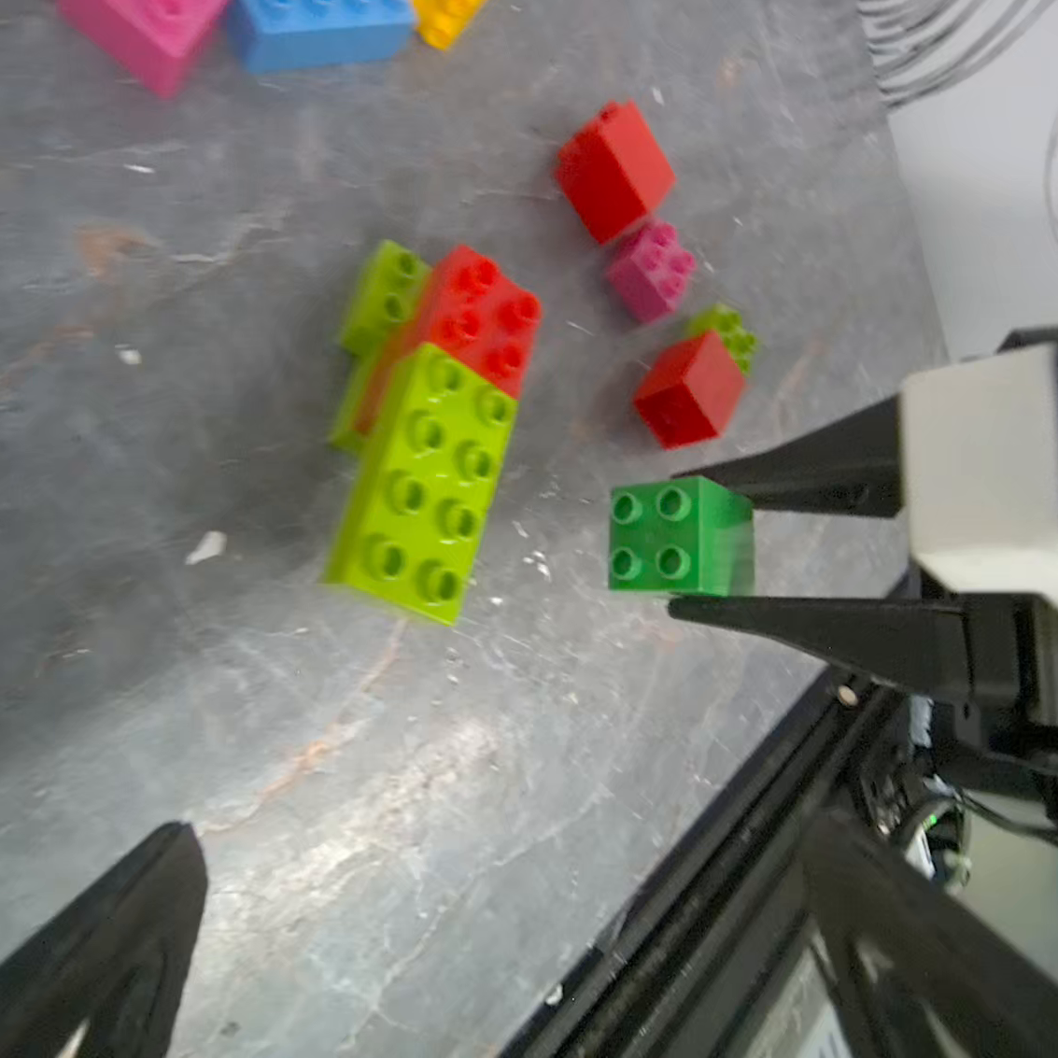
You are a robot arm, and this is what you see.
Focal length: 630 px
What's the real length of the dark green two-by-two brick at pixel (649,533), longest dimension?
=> roughly 1.8 in
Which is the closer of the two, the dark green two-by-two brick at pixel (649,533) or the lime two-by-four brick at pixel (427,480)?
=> the lime two-by-four brick
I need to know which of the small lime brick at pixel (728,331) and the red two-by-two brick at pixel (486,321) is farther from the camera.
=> the small lime brick
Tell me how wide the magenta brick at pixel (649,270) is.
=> roughly 1.5 in
